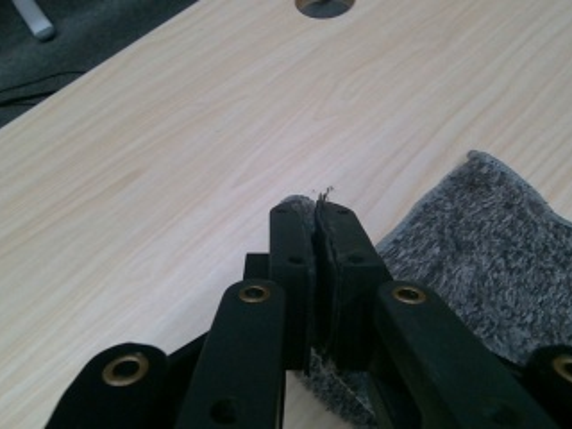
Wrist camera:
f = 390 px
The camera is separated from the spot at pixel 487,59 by 28cm.
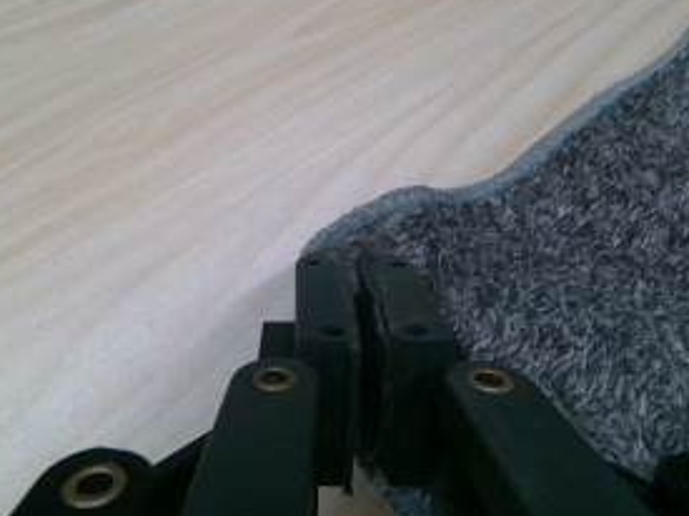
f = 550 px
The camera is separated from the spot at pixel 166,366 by 14cm.
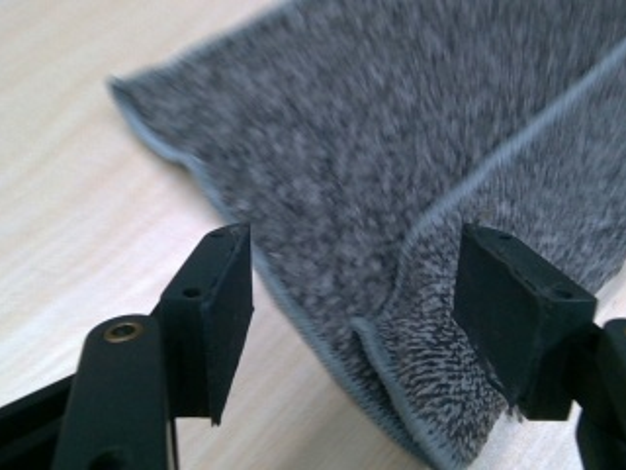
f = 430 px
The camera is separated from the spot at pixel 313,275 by 16cm.
